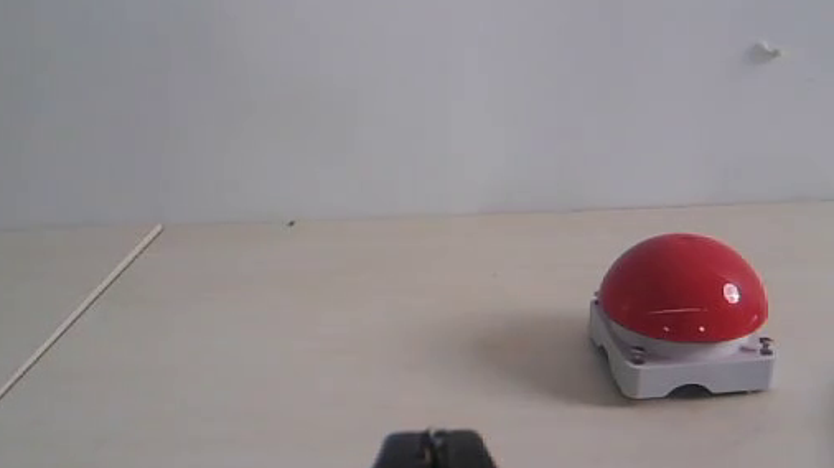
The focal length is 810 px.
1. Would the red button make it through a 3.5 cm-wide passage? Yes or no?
no
